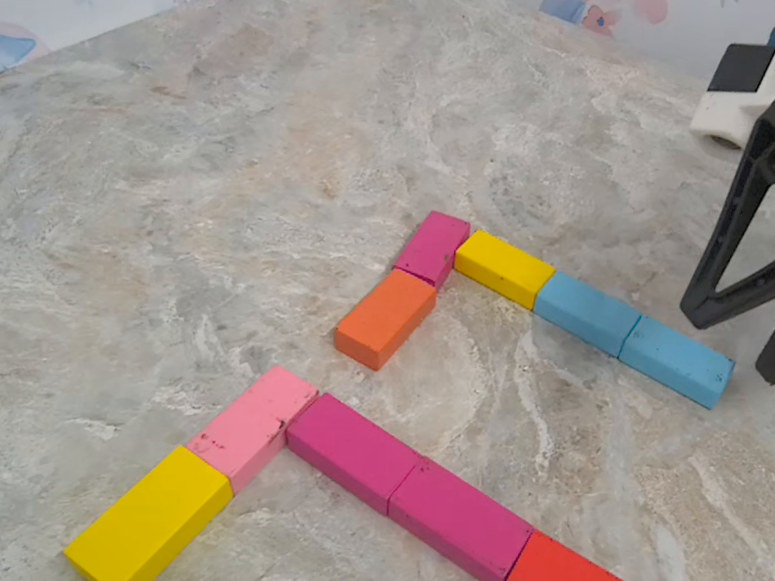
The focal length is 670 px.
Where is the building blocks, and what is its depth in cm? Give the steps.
Pixel: (458, 515)
Edges: (402, 480), (516, 561)
Span in pixels = √((516 - 402)² + (561 - 480)²) = 140 px
Actual span ≈ 6.0 cm
Distance from the camera = focal length × actual span / span in pixels = 670 × 6.0 / 140 = 28.7 cm
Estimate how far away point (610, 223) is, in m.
0.475
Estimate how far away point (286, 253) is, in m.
0.419
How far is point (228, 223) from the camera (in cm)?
43.2
